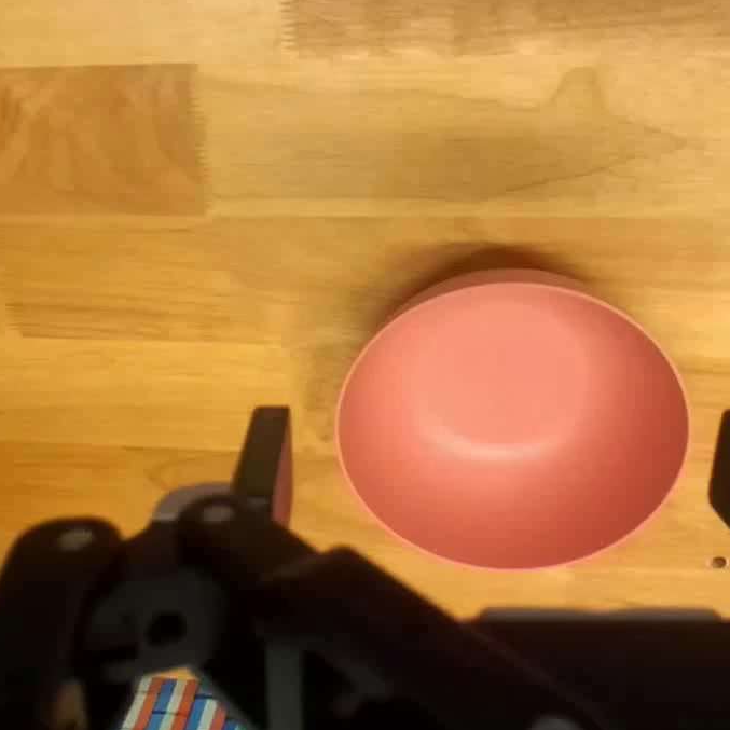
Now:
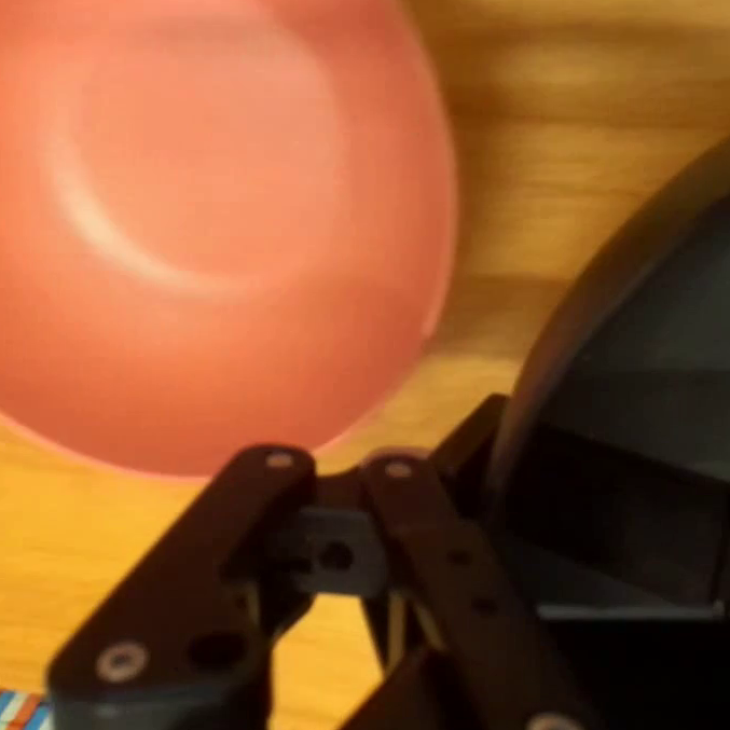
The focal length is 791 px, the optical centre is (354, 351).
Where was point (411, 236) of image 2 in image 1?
[631, 442]
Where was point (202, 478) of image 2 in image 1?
[514, 570]
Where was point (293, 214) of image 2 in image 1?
[544, 414]
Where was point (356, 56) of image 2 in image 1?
[603, 349]
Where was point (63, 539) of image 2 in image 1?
hidden
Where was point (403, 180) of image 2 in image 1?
[625, 412]
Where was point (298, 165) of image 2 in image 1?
[551, 390]
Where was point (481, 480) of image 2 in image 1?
on the gripper
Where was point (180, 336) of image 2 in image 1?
[468, 479]
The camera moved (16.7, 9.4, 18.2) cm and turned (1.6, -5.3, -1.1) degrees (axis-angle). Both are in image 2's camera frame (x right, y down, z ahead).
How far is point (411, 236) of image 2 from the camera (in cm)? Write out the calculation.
Match in image 1: (631, 442)
Lens distortion: small
With the camera's turn undone = (631, 442) rotated by (-1.6, 5.3, 1.1) degrees = (715, 475)
Parallax in x = 715 − 411 = 304 px
Pixels from centre = 715 − 354 = 361 px
Depth = (focal length × move right − pixels from centre × move ahead) ÷ parallax = (791 × 16.7 − 361 × 18.2) ÷ 304 = (13209.7 − 6570.2) ÷ 304 = 6639.5 ÷ 304 = 21.8 cm
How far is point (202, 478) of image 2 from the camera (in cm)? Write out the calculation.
Match in image 1: (514, 570)
Lens distortion: small
With the camera's turn undone = (514, 570) rotated by (-1.6, 5.3, 1.1) degrees = (589, 603)
Parallax in x = 589 − 202 = 387 px
Pixels from centre = 589 − 354 = 235 px
Depth = (focal length × move right − pixels from centre × move ahead) ÷ parallax = (791 × 16.7 − 235 × 18.2) ÷ 387 = (13209.7 − 4277) ÷ 387 = 8932.7 ÷ 387 = 23.1 cm
